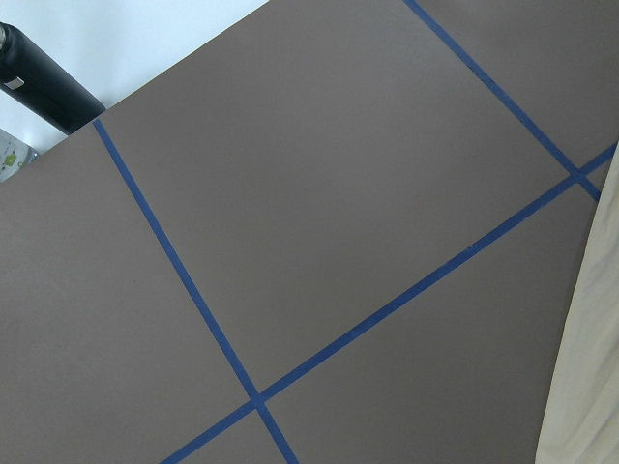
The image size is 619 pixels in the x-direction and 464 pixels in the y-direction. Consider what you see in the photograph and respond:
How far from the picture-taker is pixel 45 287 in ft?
1.70

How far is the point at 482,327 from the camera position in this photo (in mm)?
439

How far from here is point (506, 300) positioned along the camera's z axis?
44.2 centimetres

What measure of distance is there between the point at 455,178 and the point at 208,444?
1.224 ft

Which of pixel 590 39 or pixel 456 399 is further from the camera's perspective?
pixel 590 39

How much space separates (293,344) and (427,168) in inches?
9.25

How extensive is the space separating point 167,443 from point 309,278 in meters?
0.22

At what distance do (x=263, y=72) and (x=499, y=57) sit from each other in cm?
27.4

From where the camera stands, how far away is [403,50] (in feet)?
1.73

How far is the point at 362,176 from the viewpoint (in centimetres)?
49.6

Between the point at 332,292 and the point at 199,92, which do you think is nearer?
the point at 332,292

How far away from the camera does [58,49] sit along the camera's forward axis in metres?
0.65

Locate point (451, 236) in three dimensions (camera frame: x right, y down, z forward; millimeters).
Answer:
(146, 2, 465)

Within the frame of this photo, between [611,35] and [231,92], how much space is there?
17.14 inches

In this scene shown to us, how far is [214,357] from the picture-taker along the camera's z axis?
0.47 m

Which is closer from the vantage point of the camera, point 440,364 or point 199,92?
point 440,364

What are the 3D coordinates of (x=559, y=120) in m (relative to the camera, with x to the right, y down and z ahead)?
(0.266, -0.122, 0.479)

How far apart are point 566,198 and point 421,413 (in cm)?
26.0

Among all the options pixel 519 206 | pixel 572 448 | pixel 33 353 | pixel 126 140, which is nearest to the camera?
pixel 572 448

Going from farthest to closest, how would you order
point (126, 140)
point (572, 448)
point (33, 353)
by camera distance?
1. point (126, 140)
2. point (33, 353)
3. point (572, 448)

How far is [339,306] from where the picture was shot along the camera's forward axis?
46.4cm

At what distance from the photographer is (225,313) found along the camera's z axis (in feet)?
1.57

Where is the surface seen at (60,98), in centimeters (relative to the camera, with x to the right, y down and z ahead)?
(-31.2, -17.1, 56.0)
